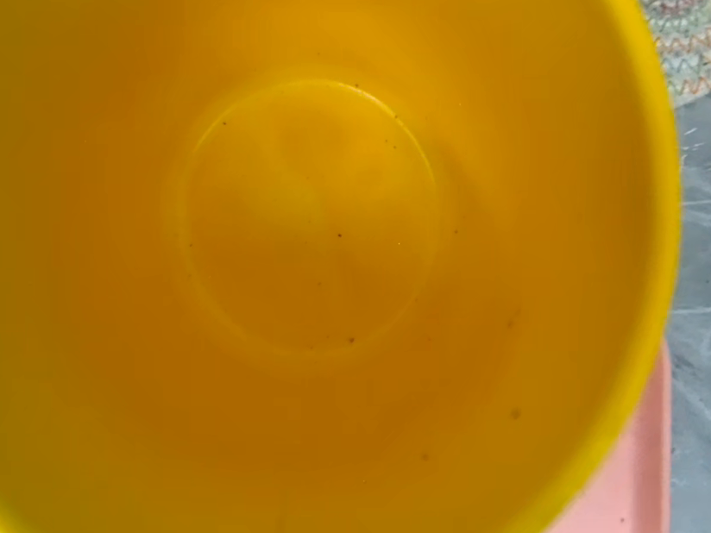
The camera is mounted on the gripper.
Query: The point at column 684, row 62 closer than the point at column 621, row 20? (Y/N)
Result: N
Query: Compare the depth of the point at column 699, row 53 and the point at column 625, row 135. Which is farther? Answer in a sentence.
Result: Of the point at column 699, row 53 and the point at column 625, row 135, the more remote from the camera is the point at column 699, row 53.
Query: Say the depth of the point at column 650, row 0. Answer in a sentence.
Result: Seen from the camera, the point at column 650, row 0 lies at a depth of 22.8 cm.
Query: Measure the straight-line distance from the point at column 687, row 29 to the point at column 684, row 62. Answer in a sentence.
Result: The actual distance between the point at column 687, row 29 and the point at column 684, row 62 is close to 1.3 cm.
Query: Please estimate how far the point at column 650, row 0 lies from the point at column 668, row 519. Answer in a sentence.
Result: A straight line from the point at column 650, row 0 to the point at column 668, row 519 would be 18.1 cm long.
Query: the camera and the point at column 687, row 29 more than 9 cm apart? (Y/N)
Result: Y
